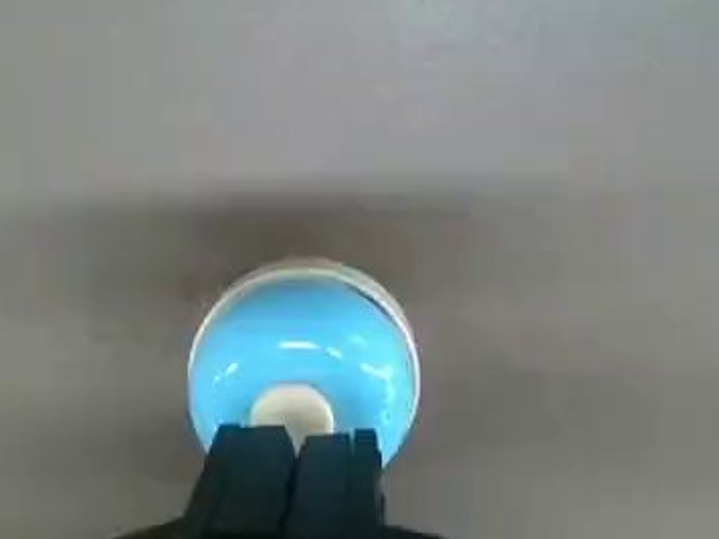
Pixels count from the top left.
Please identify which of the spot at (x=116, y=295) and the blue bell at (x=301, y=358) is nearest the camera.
That would be the blue bell at (x=301, y=358).
